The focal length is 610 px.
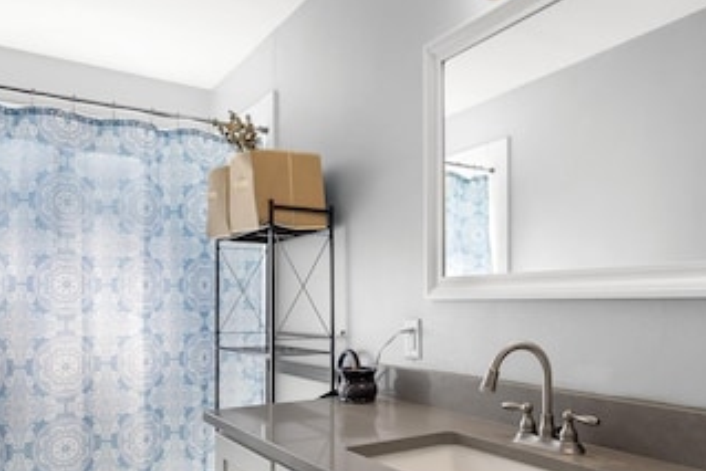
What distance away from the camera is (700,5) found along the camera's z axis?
45.1 inches

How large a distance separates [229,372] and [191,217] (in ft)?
2.28

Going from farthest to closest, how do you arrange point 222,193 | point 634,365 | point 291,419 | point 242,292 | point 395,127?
point 242,292 > point 222,193 > point 395,127 > point 291,419 > point 634,365

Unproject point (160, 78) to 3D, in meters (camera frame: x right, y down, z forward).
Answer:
(-0.95, -0.75, 3.14)

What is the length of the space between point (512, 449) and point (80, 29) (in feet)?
7.91

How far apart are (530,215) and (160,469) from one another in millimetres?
1902

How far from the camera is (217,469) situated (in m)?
1.57

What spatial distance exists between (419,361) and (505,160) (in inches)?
24.1

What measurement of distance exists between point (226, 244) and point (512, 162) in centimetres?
160

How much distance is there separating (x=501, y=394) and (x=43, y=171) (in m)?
1.96

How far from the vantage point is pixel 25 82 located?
2.82 meters

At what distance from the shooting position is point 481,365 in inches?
59.4

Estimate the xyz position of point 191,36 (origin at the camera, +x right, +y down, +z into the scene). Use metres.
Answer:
(-0.68, -0.82, 2.71)

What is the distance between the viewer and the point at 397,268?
6.07 feet

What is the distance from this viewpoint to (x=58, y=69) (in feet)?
9.52

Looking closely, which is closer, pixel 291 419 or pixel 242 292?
pixel 291 419

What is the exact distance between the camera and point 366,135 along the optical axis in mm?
2031

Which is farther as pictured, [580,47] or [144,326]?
[144,326]

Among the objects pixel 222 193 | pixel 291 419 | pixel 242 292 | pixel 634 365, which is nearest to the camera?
pixel 634 365

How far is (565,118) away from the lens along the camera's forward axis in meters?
1.36

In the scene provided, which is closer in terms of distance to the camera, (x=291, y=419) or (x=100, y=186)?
(x=291, y=419)

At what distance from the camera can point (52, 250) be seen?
2392mm

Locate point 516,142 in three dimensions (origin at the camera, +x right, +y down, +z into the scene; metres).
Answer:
(0.39, -0.21, 1.48)
